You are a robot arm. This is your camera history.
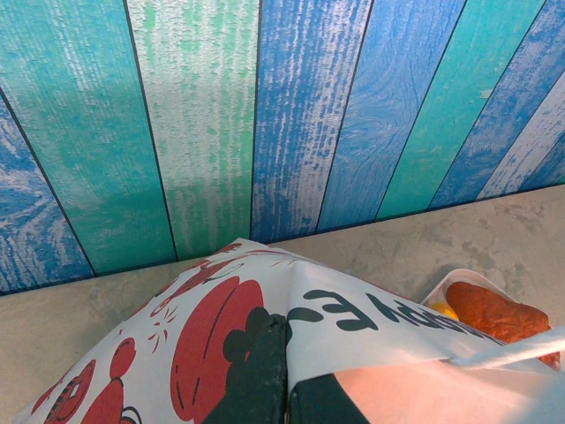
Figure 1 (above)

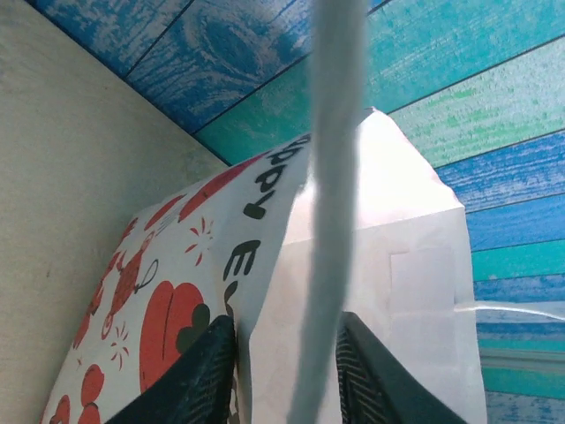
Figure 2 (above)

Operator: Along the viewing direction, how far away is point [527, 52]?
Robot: Approx. 266 mm.
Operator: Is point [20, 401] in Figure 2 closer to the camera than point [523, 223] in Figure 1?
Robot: Yep.
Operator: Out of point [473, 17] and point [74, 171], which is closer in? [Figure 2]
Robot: Point [473, 17].
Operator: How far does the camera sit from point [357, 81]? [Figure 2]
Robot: Approx. 315 mm.
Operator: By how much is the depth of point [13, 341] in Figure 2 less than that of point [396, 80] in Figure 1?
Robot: 97 mm.
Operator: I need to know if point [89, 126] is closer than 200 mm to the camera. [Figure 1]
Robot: Nope.
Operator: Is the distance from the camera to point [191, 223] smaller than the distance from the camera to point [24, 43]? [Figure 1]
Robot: Nope.
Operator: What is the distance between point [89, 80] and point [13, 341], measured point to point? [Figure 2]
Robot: Approx. 235 mm.
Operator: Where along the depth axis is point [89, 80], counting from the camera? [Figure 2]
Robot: Approx. 328 mm.
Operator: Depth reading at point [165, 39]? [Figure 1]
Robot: Approx. 253 mm.
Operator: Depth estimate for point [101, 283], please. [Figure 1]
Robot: Approx. 381 mm.
